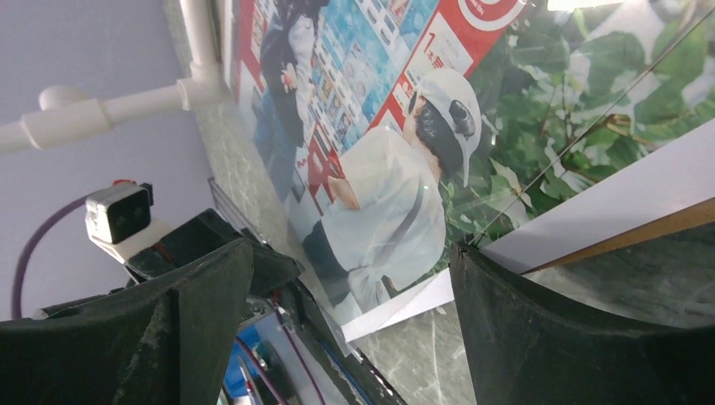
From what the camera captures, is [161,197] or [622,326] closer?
[622,326]

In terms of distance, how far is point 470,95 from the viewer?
0.123m

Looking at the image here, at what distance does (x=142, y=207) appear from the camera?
0.323 meters

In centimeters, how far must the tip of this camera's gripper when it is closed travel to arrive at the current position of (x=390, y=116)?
6.1

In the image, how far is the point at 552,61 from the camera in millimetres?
96

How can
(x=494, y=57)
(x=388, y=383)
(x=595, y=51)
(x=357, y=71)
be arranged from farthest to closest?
(x=388, y=383)
(x=357, y=71)
(x=494, y=57)
(x=595, y=51)

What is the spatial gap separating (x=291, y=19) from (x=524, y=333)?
0.212 m

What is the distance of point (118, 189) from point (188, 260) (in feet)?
0.277

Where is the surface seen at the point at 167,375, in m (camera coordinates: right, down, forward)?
(-0.046, 0.041, 0.085)

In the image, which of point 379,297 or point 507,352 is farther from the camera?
point 379,297

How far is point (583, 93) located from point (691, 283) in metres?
0.066

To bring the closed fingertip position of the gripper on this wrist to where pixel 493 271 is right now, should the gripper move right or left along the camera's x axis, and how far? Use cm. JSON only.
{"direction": "right", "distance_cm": 4.3}

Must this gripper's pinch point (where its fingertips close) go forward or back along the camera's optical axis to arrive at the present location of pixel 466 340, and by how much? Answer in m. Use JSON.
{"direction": "back", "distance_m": 0.025}

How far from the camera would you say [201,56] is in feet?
1.238

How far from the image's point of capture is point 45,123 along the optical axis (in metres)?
0.331

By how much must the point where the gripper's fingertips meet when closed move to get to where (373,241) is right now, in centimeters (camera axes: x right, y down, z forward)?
(1.1, 0.5, 6.7)

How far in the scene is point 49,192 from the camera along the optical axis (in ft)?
1.898

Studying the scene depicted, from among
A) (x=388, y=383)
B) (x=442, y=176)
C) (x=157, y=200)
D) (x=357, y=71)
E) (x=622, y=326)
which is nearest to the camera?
(x=622, y=326)

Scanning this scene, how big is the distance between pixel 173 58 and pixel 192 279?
2.074ft

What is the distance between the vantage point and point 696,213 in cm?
8.0

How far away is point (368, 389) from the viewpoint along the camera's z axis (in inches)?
14.70

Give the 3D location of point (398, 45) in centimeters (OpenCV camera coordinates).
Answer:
(1.4, -6.2, 14.5)

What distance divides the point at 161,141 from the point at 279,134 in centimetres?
44.9

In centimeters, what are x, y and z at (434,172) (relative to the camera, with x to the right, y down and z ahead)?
(2.9, -1.2, 15.0)

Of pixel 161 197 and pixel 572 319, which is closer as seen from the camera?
pixel 572 319

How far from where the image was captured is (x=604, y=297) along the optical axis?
12.8 cm

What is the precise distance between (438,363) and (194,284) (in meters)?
0.191
